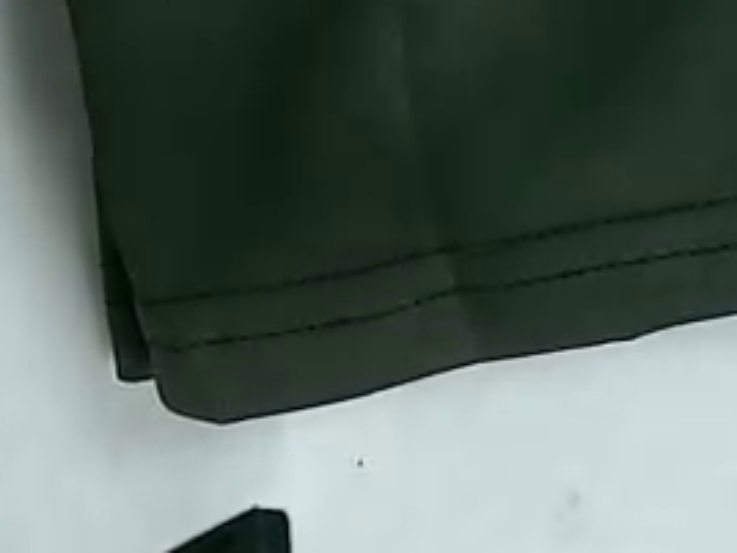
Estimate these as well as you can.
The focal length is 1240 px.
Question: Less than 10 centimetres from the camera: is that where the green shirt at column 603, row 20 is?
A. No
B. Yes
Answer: A

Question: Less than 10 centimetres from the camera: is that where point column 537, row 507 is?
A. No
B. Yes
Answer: A

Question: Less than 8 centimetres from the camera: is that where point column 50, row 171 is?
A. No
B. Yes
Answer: A

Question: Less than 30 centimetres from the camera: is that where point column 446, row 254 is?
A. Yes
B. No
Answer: A

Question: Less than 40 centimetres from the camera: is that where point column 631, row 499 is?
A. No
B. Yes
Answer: B

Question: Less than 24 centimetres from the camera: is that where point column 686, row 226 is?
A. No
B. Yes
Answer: B

